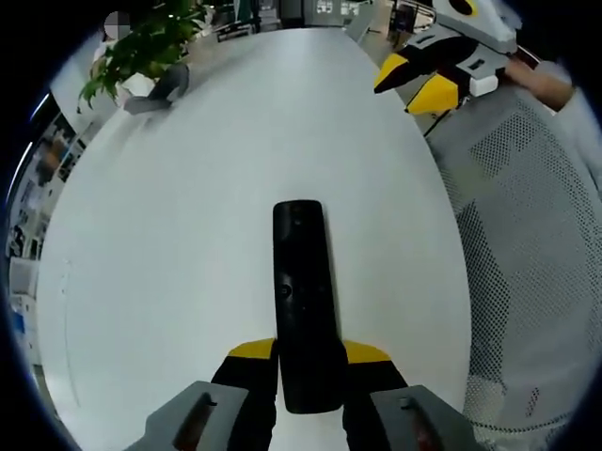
distance from camera to the surface at 231,296?
Answer: Estimated at 13.9cm.
Compute the depth of the black remote control at 303,301 in camera coordinates.
Answer: Close to 11.1cm.
The surface at 405,324 and the surface at 170,147: which is further from the camera?
Answer: My answer is the surface at 170,147.
20cm: is the surface at 426,379 farther than that from the camera?
Answer: no
How far apart are the surface at 426,379 and the black remote control at 303,301 in real space, point to point?
Answer: Somewhere around 12.0cm.
